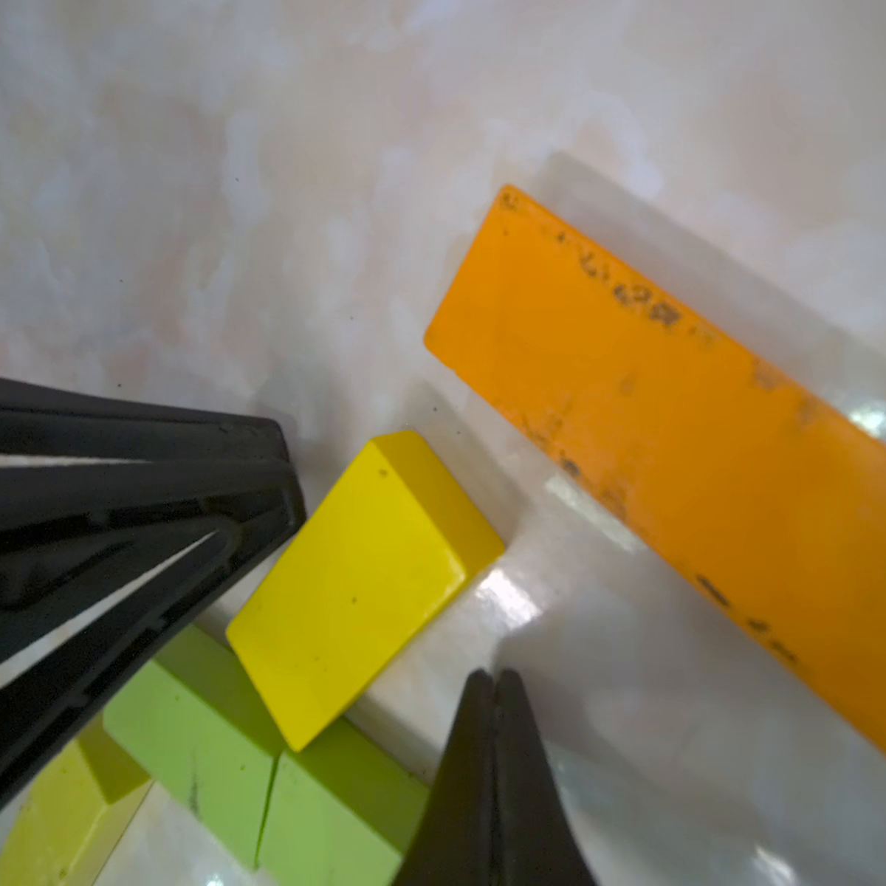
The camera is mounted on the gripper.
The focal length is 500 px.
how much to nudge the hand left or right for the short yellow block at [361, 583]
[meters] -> It's 0.027 meters to the left.
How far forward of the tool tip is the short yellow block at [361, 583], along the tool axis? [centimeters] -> 0.8 centimeters or so.
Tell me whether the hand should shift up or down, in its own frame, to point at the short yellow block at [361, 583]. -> The gripper should go up.
